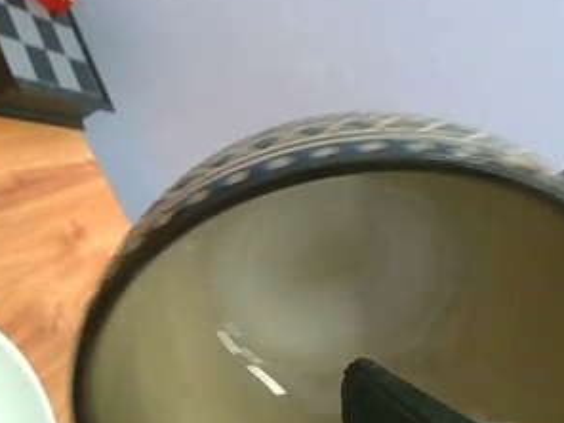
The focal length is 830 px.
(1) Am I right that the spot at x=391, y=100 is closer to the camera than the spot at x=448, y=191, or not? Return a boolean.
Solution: false
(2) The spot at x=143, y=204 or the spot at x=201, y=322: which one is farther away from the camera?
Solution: the spot at x=143, y=204
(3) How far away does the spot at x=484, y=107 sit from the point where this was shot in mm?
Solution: 752 mm
